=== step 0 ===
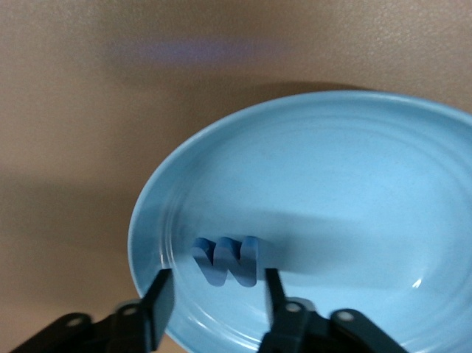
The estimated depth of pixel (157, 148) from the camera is 0.143 m.
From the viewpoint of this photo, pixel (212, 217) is 0.154 m away.
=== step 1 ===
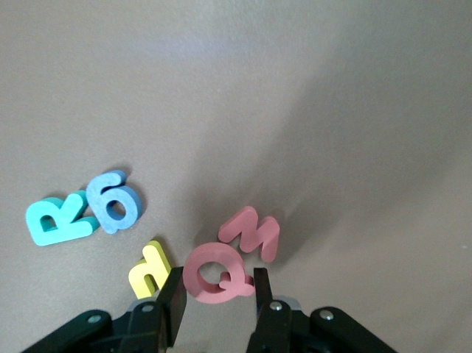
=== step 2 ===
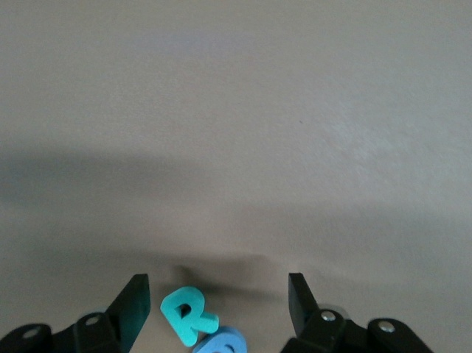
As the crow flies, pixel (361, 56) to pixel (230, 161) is 0.106 m.
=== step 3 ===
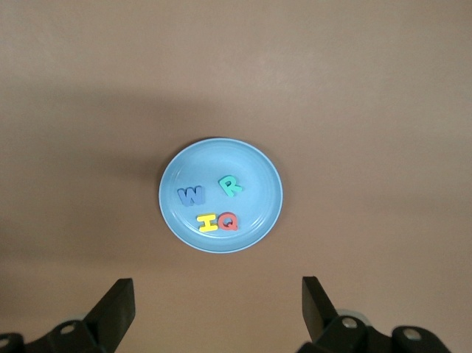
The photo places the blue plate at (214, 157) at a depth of 0.458 m.
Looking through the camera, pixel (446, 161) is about 0.484 m away.
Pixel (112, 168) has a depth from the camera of 0.457 m.
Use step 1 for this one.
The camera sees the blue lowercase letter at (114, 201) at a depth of 0.158 m.
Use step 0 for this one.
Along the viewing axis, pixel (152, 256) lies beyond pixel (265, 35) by 0.044 m.
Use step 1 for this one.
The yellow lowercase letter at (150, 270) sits 0.163 m from the camera.
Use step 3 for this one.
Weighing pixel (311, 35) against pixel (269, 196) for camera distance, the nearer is pixel (311, 35).
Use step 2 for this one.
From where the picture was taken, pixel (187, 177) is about 0.181 m away.
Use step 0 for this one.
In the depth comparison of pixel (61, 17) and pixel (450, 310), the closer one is pixel (61, 17).
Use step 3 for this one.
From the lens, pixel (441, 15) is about 0.418 m away.
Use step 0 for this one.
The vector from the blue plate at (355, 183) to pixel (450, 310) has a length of 0.097 m.
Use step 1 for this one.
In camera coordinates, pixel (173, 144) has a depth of 0.157 m.
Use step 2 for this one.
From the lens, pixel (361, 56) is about 0.179 m away.
